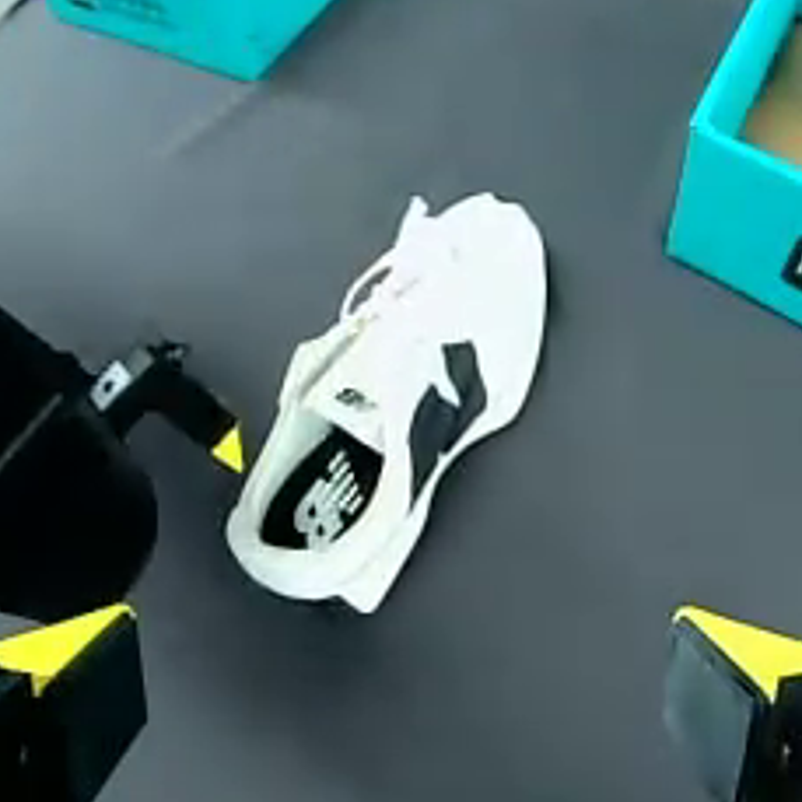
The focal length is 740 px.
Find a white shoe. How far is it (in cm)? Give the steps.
Position in the image: (429, 358)
Edges: (313, 340), (466, 451)
Size in the image = sqrt((466 - 313)^2 + (451 - 340)^2) = 189 px
Physical size: about 11.4 cm
Depth = focal length * physical size / size in the image = 740 * 11.4 / 189 = 44.6 cm
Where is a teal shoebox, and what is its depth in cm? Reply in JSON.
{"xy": [225, 15], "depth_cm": 56.5}
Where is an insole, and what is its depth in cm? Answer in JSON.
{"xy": [327, 492], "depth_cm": 43.8}
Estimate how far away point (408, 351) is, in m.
0.419
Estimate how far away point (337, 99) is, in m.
0.611
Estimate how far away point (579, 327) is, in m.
0.490
